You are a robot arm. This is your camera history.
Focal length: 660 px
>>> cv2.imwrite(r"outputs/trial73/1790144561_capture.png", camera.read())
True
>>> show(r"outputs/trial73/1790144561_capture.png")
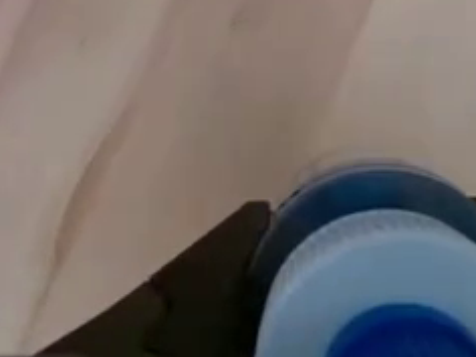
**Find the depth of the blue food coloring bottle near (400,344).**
About 6.0cm.

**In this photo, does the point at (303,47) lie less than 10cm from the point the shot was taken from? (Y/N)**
N.

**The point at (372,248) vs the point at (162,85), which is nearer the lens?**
The point at (372,248).

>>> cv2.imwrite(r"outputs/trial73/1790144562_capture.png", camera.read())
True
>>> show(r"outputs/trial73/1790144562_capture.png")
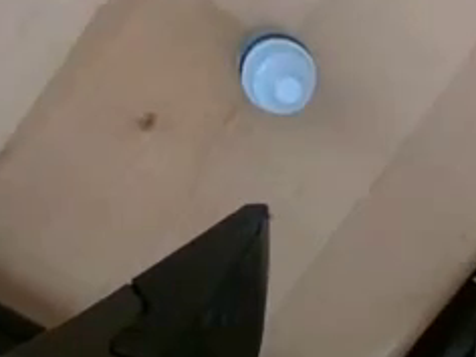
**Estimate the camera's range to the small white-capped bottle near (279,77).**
About 15.3cm.

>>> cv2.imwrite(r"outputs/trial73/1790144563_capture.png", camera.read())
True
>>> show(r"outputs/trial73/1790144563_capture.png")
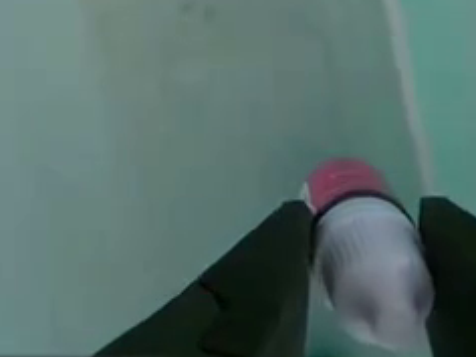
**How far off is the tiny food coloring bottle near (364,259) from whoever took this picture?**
About 8.9cm.

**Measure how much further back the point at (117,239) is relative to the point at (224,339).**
About 8.1cm.

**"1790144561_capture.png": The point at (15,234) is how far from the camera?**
About 18.2cm.

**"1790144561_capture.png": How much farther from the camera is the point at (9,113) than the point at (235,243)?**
About 9.5cm.

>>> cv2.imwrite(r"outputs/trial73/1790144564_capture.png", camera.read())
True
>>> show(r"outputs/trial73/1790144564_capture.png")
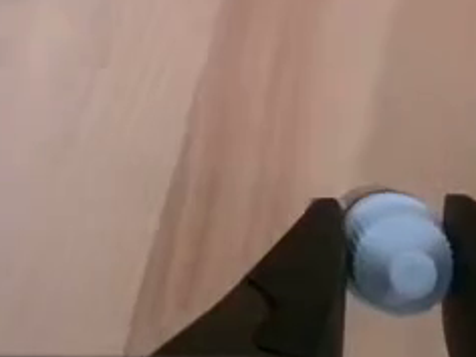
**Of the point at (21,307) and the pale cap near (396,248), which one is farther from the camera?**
The point at (21,307).

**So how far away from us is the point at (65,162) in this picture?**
About 16.3cm.

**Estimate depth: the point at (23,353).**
About 16.0cm.

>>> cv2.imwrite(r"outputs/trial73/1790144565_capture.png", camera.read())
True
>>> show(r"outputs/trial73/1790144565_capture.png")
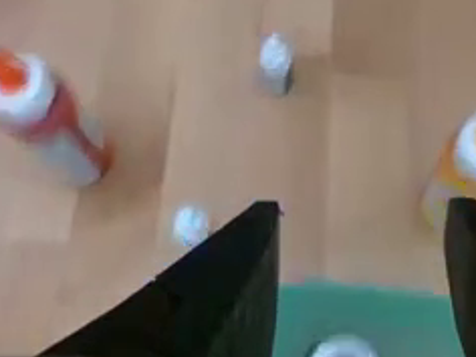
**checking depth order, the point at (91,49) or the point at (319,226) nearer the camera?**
The point at (319,226).

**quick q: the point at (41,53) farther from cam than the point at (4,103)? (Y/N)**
Y.

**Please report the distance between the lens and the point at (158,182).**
About 38.7cm.

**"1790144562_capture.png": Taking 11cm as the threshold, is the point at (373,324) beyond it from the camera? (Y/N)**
Y.

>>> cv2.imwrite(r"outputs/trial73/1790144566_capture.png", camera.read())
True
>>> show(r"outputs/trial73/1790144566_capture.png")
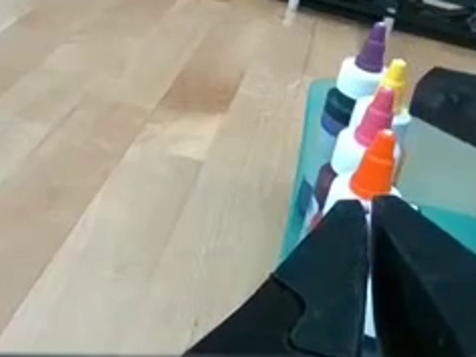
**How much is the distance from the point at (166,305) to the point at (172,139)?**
About 15.1cm.

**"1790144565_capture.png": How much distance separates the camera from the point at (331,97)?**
About 39.5cm.

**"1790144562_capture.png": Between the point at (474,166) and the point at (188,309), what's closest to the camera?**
The point at (188,309).

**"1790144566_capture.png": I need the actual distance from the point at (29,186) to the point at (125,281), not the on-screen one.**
About 8.9cm.

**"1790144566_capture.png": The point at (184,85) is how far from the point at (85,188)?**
About 15.9cm.

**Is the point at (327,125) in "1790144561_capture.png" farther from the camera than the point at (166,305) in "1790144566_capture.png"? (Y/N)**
N.

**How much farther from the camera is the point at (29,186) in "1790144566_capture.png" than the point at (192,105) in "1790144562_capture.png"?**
18.2cm.

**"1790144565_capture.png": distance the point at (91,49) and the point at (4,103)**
About 13.4cm.

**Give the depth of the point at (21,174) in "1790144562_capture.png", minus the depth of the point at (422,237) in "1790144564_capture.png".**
10.6cm.

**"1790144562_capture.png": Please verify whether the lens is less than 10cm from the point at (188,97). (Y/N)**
N.

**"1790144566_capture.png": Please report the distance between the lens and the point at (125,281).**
About 32.6cm.

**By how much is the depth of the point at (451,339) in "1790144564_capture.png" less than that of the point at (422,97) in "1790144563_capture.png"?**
6.5cm.

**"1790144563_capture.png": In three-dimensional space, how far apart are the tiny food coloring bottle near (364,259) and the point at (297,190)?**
About 5.4cm.

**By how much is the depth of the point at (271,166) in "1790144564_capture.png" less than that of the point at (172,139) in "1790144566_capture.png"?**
26.9cm.

